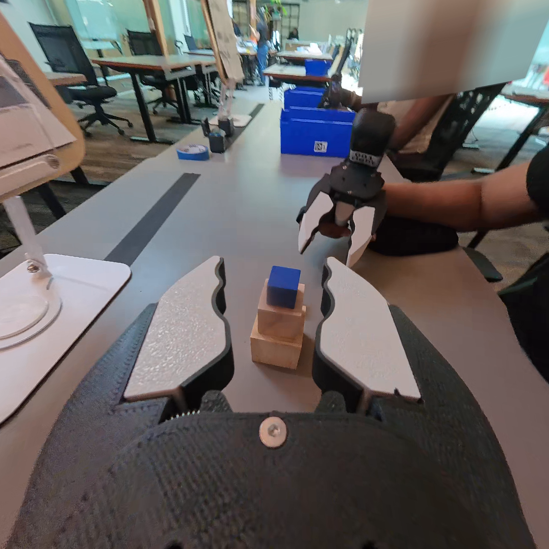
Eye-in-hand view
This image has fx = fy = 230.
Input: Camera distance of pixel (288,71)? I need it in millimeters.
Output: approximately 2407 millimeters
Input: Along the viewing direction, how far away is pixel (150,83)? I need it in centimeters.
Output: approximately 354.8 centimeters
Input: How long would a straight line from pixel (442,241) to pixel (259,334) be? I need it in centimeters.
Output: approximately 38.2 centimeters
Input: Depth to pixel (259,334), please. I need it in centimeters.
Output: approximately 22.7 centimeters
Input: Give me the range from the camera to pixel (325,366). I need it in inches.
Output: approximately 2.8 inches
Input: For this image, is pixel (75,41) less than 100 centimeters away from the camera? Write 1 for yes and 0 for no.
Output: 0
